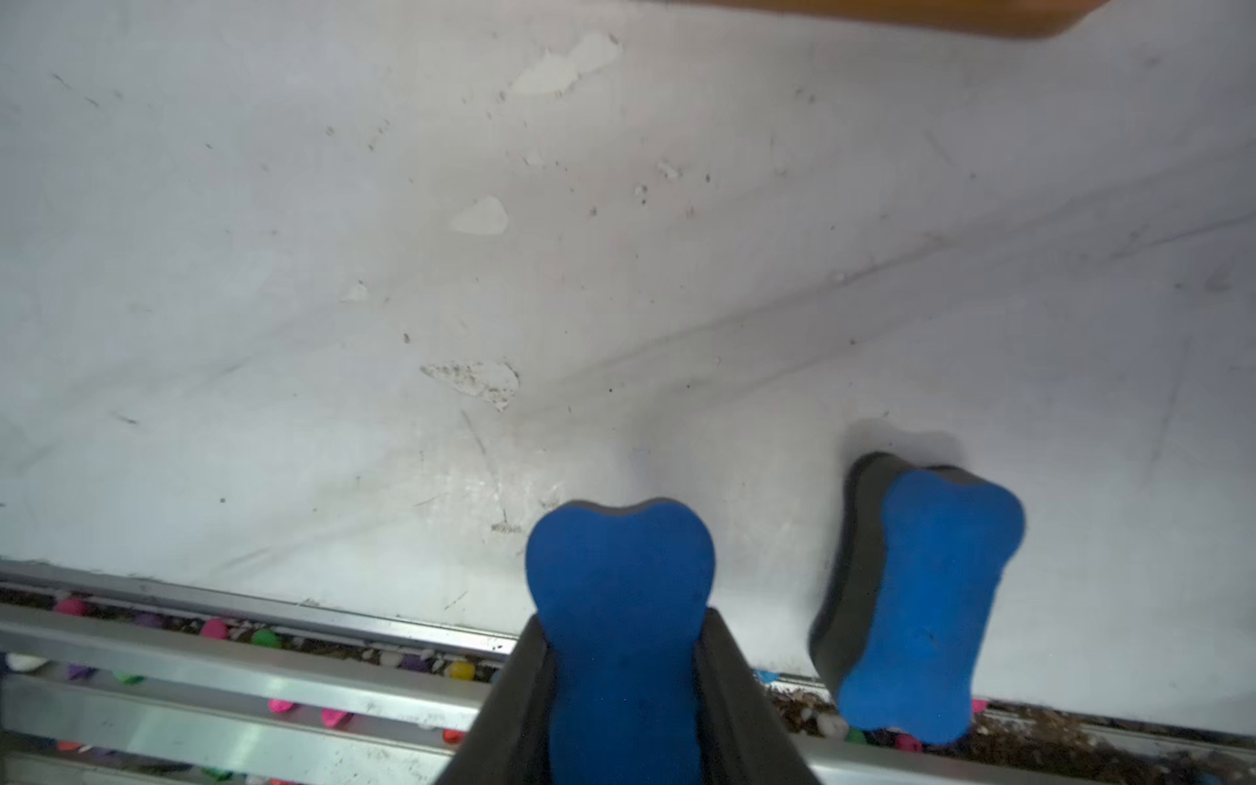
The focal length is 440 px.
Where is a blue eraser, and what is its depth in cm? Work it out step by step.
Pixel: (952, 527)
Opposite edges: (904, 731), (960, 482)
Size in pixels = √((960 - 904)² + (731 - 482)²) = 255 px
Actual size ≈ 6.6 cm
Depth = focal length × actual size / size in pixels = 440 × 6.6 / 255 = 11.4 cm
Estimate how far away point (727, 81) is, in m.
0.13
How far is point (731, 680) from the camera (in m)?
0.07
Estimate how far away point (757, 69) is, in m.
0.13
